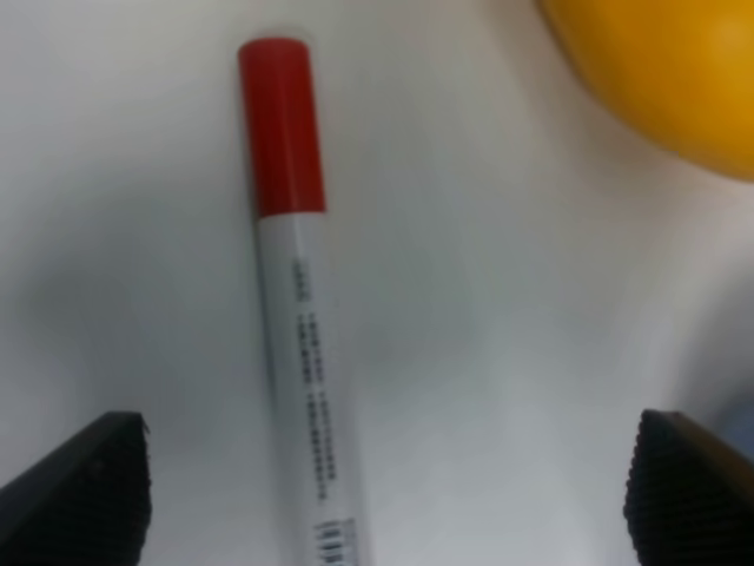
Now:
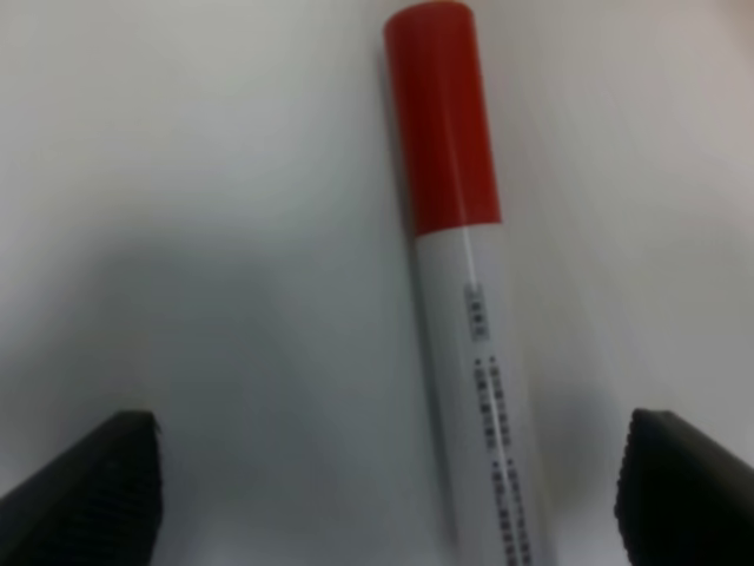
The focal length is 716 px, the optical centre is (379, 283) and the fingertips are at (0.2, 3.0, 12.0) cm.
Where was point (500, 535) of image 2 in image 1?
[311, 449]
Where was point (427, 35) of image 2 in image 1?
[271, 65]
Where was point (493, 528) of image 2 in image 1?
[305, 443]
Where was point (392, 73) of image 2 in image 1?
[244, 90]
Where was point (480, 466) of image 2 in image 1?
[298, 397]
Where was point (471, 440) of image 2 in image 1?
[293, 377]
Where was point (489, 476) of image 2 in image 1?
[305, 405]
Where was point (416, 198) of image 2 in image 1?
[260, 189]
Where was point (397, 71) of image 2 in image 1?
[247, 89]
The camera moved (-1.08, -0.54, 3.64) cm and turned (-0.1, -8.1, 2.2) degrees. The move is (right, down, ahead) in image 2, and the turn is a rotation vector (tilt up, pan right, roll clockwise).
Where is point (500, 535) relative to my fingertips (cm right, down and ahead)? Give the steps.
Match in image 1: (311, 449)
Lens distortion: small
With the camera's turn undone = (311, 449) rotated by (0.1, 8.1, -2.2) degrees = (419, 448)
Disparity in y = 448 − 535 = -87 px
Pixels from centre = 448 − 283 = 165 px
Depth = (focal length × move down − pixels from centre × move ahead) / disparity = (716 × (-0.54) − 165 × 3.64) / (-87) = (-386.64 − 600.6) / (-87) = -987.24 / (-87) = 11.3 cm
Right of the camera = (x − centre x) × depth / focal length = (500 − 379) × 11.3 / 716 = 1.9 cm
Down from the camera = (y − centre y) × depth / focal length = (535 − 283) × 11.3 / 716 = 4.0 cm
From the fingertips = (right, down, depth) − fingertips = (1.9, 4.0, 11.3) − (0.2, 3.0, 12.0) = (1.7, 1.0, -0.7) cm
Between the fingers? yes
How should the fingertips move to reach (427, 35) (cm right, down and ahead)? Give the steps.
Match in image 1: (271, 65)
Lens distortion: small
With the camera's turn undone = (271, 65) rotated by (0.1, 8.1, -2.2) degrees = (365, 69)
Disparity in x = 365 − 427 = -62 px
Pixels from centre = 365 − 379 = -14 px
Depth = (focal length × move right − pixels from centre × move ahead) / disparity = (716 × (-1.08) − (-14) × 3.64) / (-62) = (-773.28 − (-50.96)) / (-62) = -722.32 / (-62) = 11.7 cm
Right of the camera = (x − centre x) × depth / focal length = (427 − 379) × 11.7 / 716 = 0.8 cm
Down from the camera = (y − centre y) × depth / focal length = (35 − 283) × 11.7 / 716 = -4.1 cm
From the fingertips = (right, down, depth) − fingertips = (0.8, -4.1, 11.7) − (0.2, 3.0, 12.0) = (0.6, -7.1, -0.3) cm
Between the fingers? no
